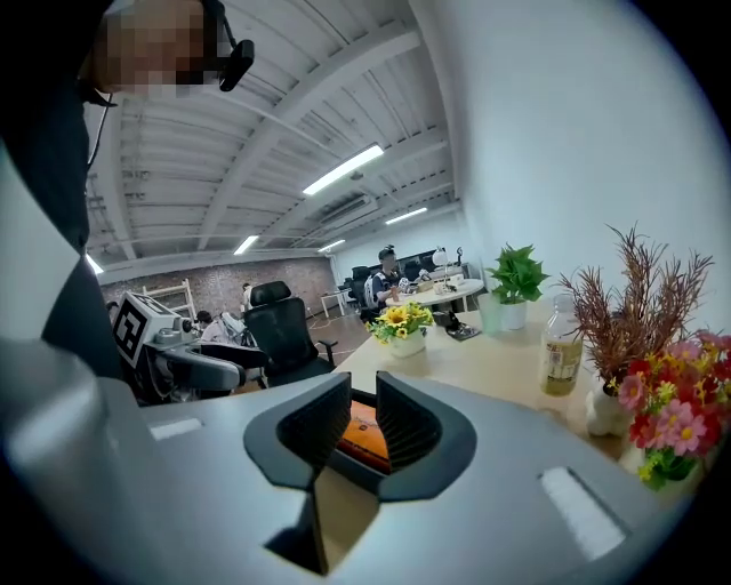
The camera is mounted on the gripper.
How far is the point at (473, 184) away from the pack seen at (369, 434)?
Roughly 3.06 meters

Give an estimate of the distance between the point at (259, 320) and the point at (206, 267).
Roughly 3.92 meters

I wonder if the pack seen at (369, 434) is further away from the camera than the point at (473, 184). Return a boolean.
False

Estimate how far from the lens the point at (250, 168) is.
Roughly 1.63 meters

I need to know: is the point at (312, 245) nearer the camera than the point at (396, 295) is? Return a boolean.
False

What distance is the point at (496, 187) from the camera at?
Roughly 1.30 meters

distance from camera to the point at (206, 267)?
Roughly 3.43 meters

